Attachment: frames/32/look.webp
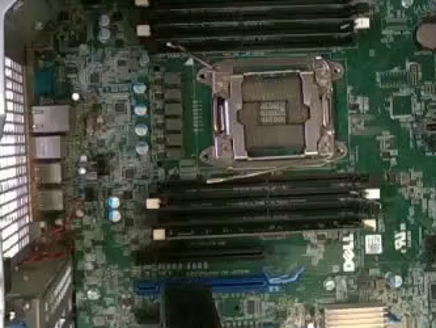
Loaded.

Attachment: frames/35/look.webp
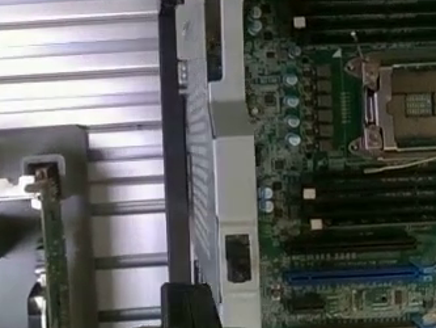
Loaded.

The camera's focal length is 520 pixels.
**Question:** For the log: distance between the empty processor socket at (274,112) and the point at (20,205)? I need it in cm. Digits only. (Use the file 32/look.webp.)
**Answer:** 18.0

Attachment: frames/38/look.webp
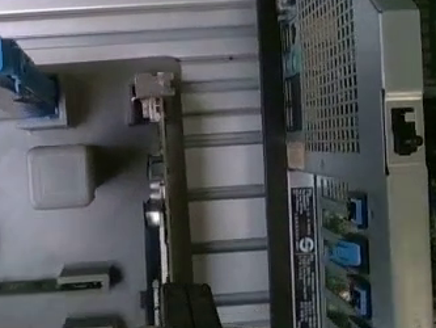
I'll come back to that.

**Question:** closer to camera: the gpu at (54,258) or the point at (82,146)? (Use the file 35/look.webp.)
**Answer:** gpu at (54,258)

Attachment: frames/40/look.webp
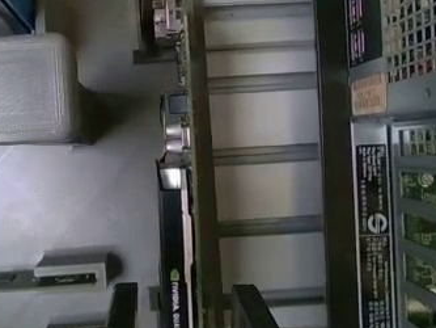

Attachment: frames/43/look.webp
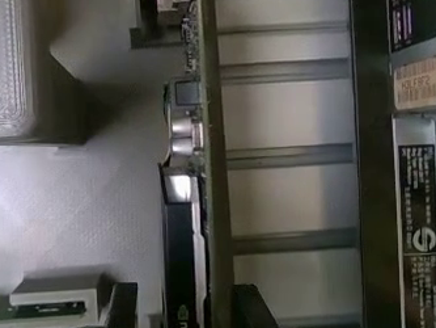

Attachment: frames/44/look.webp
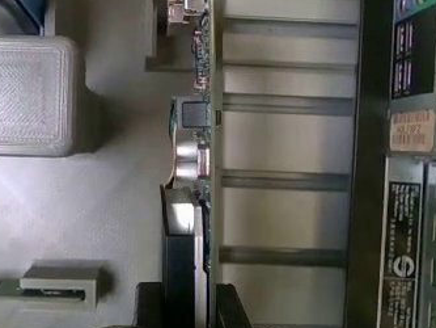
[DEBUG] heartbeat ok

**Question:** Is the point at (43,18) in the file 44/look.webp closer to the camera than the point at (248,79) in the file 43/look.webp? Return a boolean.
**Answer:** true

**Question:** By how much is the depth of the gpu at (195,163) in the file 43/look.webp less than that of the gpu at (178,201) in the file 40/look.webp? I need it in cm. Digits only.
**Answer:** 4.3

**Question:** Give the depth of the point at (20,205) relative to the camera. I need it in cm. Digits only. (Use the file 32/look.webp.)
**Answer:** 28.9

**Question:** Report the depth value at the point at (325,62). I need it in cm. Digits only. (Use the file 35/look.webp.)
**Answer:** 37.3

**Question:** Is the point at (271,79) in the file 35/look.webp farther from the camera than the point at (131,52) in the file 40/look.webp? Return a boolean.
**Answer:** true

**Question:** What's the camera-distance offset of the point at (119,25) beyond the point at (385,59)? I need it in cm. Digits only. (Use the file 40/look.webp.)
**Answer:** 3.5

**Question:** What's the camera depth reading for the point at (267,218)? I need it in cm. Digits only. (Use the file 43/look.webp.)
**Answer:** 24.4

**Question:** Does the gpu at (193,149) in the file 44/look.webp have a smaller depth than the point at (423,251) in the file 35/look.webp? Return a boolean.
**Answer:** true

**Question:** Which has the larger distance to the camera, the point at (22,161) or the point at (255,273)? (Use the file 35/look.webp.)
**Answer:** point at (22,161)

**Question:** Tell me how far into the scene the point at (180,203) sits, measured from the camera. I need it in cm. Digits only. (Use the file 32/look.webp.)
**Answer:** 35.6

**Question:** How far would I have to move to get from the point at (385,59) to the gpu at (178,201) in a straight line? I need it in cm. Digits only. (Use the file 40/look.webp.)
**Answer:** 11.1

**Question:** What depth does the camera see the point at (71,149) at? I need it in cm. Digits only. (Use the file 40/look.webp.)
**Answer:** 26.8

